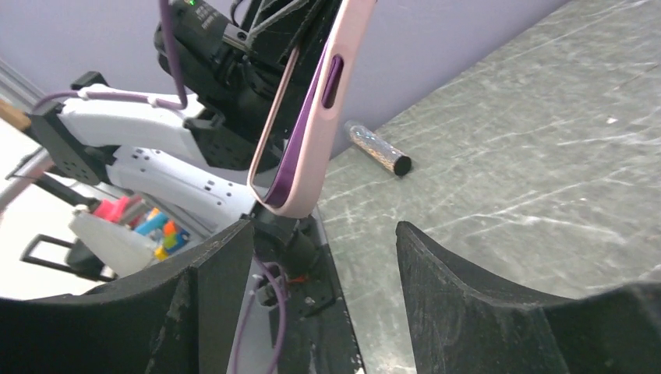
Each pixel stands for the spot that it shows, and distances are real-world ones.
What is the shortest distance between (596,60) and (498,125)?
0.18 m

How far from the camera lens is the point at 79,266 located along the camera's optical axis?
153.5 centimetres

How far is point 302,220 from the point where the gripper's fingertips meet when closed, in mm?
495

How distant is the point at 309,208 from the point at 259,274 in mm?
518

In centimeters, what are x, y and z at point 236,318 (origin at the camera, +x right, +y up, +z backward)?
(-3.8, -5.0, -12.7)

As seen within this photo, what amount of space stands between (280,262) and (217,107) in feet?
0.93

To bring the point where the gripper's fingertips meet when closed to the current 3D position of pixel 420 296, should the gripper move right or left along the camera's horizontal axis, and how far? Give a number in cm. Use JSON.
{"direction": "right", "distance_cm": 3.2}

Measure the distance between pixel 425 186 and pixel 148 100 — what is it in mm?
404

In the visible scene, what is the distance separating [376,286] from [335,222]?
0.17 m

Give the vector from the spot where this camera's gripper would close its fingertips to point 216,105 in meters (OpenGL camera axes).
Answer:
(-0.102, 0.090, -0.154)

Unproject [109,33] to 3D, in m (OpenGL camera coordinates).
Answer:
(-0.391, 0.261, -0.575)

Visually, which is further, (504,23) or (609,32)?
(504,23)

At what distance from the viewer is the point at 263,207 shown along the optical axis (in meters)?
0.48

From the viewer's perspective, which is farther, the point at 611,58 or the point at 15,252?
the point at 15,252

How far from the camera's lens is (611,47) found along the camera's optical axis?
1.740ft

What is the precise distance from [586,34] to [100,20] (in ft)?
2.73

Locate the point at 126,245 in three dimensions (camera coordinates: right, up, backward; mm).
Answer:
(-552, -159, -881)

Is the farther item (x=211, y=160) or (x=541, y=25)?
(x=541, y=25)

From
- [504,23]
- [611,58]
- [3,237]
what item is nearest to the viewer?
[611,58]

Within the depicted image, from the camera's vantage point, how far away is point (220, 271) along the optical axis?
10.9 centimetres

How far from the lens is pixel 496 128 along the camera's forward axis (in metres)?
0.55

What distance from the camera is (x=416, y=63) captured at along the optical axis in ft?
2.38

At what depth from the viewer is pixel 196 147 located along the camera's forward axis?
0.35m

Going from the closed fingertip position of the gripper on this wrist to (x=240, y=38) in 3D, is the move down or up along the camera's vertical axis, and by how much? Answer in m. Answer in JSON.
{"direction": "up", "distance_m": 0.107}

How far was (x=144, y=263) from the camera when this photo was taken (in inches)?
35.44

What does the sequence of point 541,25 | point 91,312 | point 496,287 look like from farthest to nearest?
point 541,25 → point 496,287 → point 91,312

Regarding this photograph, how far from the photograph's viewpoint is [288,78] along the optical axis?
0.19 metres
